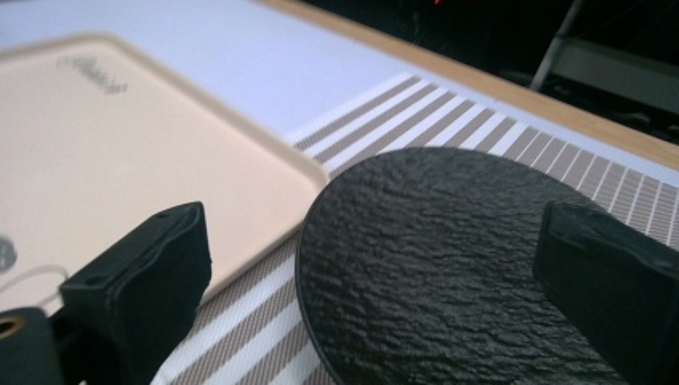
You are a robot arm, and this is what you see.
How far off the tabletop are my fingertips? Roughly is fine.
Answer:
10 cm
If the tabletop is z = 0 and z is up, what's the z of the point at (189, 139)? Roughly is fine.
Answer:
0 cm
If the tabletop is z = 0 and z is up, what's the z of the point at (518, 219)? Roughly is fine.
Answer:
2 cm
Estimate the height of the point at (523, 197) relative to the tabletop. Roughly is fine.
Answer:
2 cm
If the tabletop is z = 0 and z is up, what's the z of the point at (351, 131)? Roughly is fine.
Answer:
0 cm
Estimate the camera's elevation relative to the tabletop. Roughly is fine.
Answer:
18 cm
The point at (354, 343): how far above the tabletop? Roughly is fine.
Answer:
2 cm
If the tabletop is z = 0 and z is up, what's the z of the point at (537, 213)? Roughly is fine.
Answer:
2 cm
